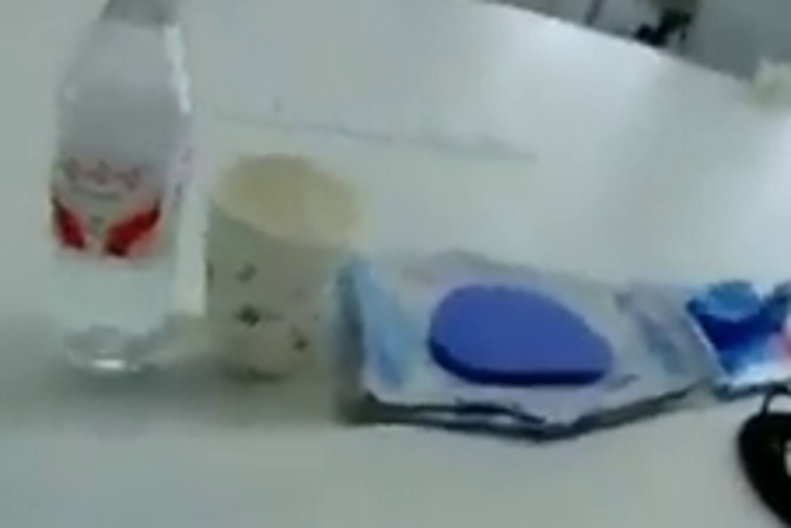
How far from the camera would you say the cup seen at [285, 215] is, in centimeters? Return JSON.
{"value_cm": 30.6}
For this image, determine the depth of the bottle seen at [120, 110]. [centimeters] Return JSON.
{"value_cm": 22.8}
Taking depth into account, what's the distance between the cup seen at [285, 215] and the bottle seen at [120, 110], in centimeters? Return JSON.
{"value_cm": 9.2}
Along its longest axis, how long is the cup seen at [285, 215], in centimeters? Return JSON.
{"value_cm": 10.0}
